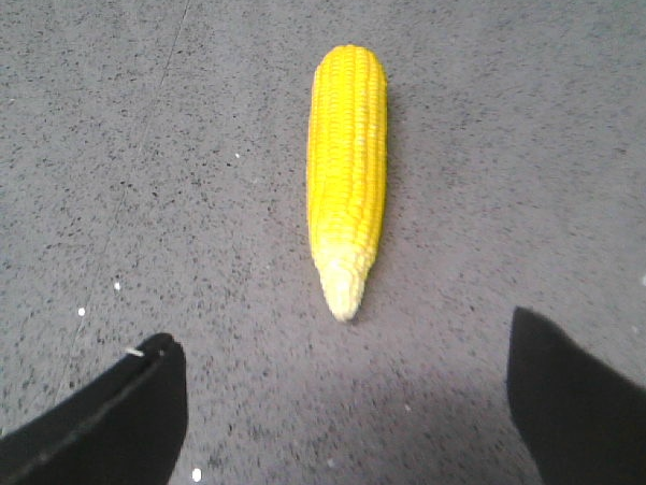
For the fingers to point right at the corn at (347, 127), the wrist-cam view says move up.
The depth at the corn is 31.1 centimetres.
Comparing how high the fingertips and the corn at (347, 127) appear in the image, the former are lower.
